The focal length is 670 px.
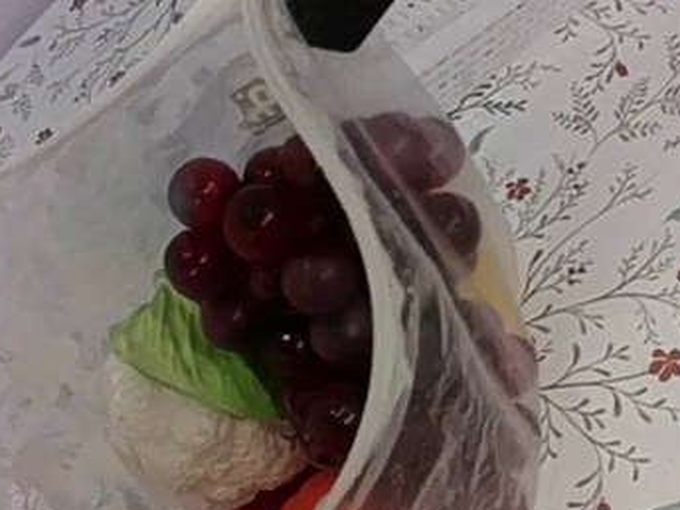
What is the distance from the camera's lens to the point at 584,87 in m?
0.37

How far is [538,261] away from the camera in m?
0.34

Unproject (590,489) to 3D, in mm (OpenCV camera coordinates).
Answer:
(117, 110, 288)

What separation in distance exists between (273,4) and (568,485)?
0.26 metres

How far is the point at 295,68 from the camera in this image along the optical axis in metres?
0.13

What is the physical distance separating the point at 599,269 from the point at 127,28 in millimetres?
403

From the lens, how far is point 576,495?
0.29 meters

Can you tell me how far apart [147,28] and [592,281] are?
38.2cm

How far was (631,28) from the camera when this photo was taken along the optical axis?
0.37m

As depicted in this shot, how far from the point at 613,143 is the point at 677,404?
14.7 centimetres

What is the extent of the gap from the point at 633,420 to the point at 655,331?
0.05m

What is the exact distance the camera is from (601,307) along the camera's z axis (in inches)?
12.55

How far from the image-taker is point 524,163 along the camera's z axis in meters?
0.36

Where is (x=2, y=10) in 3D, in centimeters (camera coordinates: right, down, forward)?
(-31.3, -22.6, 54.5)

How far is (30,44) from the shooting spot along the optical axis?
545 mm

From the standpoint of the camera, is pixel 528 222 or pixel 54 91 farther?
pixel 54 91

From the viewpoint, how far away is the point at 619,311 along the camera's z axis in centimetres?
31.6

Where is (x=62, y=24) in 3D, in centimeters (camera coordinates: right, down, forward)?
(-24.7, -20.4, 54.1)

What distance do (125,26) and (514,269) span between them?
37.0cm
